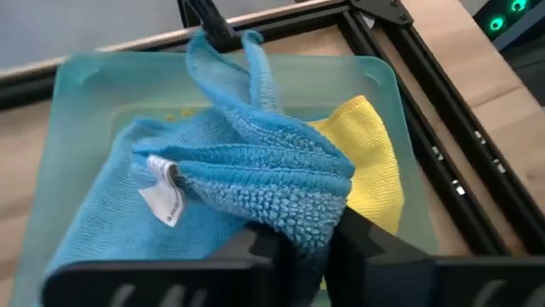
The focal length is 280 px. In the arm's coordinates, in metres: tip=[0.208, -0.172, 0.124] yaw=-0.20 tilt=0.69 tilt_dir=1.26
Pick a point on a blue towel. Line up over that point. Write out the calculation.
Blue towel: at (247, 170)
Spot straight below the gripper: (303, 200)
Gap right in the image ≈ -0.022 m
Gap up in the image ≈ 0.005 m
Image right, in the arm's axes = (cos(yaw), sin(yaw)) = (cos(-0.20), sin(-0.20)) = (0.980, -0.199)
Image up, in the arm's axes = (-sin(yaw), cos(yaw)) = (0.199, 0.980)
Move = gap right · image right + gap up · image up = -0.022 · (0.980, -0.199) + 0.005 · (0.199, 0.980) = (-0.021, 0.009) m
Target = tip + move = (0.208, -0.172) + (-0.021, 0.009) = (0.187, -0.163) m
Length of the move = √((-0.021)² + 0.009²) = 0.023 m
Lined up already (within 0.02 m)? 0.023 ≥ 0.02, so no
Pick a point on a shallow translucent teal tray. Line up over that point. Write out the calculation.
Shallow translucent teal tray: at (77, 94)
Spot straight below the gripper: (303, 200)
Gap right in the image ≈ -0.180 m
Gap up in the image ≈ 0.112 m
Image right, in the arm's axes = (cos(yaw), sin(yaw)) = (cos(-0.20), sin(-0.20)) = (0.980, -0.199)
Image up, in the arm's axes = (-sin(yaw), cos(yaw)) = (0.199, 0.980)
Move = gap right · image right + gap up · image up = -0.180 · (0.980, -0.199) + 0.112 · (0.199, 0.980) = (-0.154, 0.146) m
Target = tip + move = (0.208, -0.172) + (-0.154, 0.146) = (0.054, -0.026) m
Length of the move = √((-0.154)² + 0.146²) = 0.212 m
Lined up already (within 0.02 m)? 0.212 ≥ 0.02, so no
